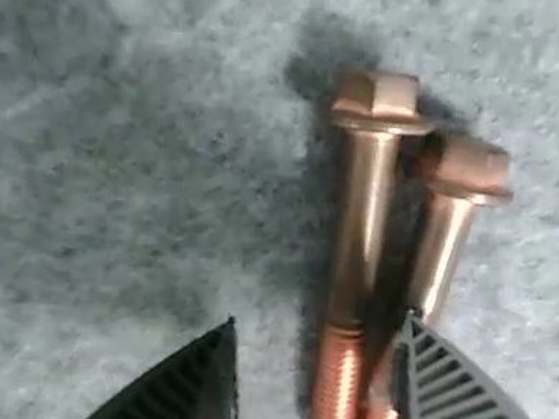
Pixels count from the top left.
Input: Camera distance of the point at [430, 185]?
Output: approx. 4.6 inches
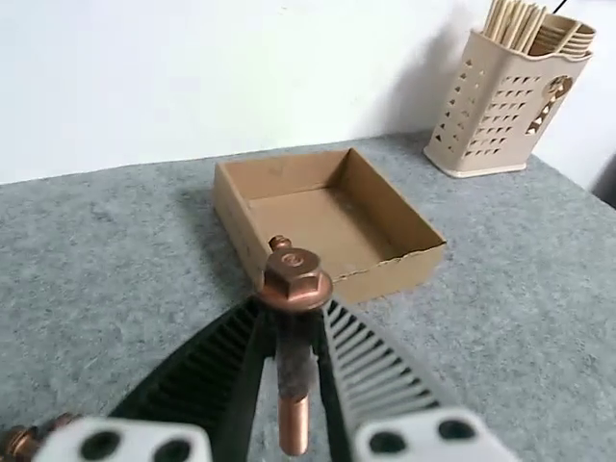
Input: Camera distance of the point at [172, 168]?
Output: approx. 18.9 inches
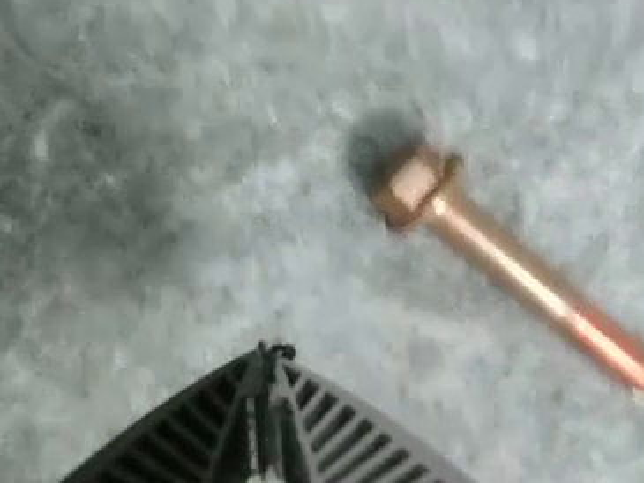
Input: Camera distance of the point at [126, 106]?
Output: approx. 6.2 inches
